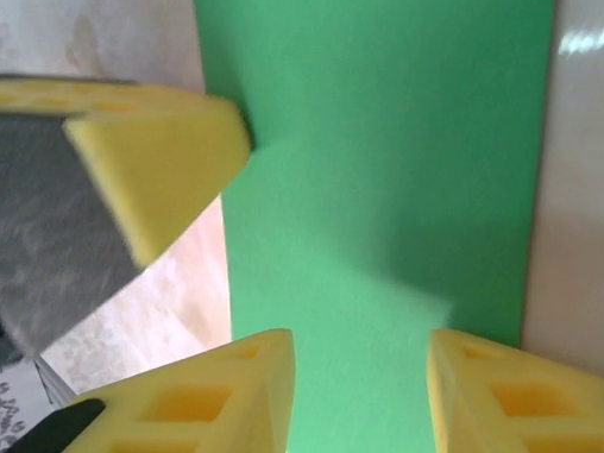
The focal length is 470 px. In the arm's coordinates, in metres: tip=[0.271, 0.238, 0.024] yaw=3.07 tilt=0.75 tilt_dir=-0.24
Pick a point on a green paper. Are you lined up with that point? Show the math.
Green paper: pixel (376, 14)
Where the gripper would land if lowered vertically: (402, 320)
Offset right in the picture ~ -0.007 m
Offset up in the picture ~ 0.064 m
Picture right, in the arm's axes = (cos(yaw), sin(yaw)) = (cos(3.07), sin(3.07)) = (-0.997, 0.072)
Picture up, in the arm's axes = (-sin(yaw), cos(yaw)) = (-0.072, -0.997)
Move = offset right * picture right + offset up * picture up = -0.007 * (-0.997, 0.072) + 0.064 * (-0.072, -0.997) = (0.002, -0.064) m
Goal = tip + move = (0.271, 0.238) + (0.002, -0.064) = (0.273, 0.174) m
Distance to move = sqrt(0.002**2 + (-0.064)**2) = 0.064 m
Lined up (within 0.02 m)? 0.064 >= 0.02, so no
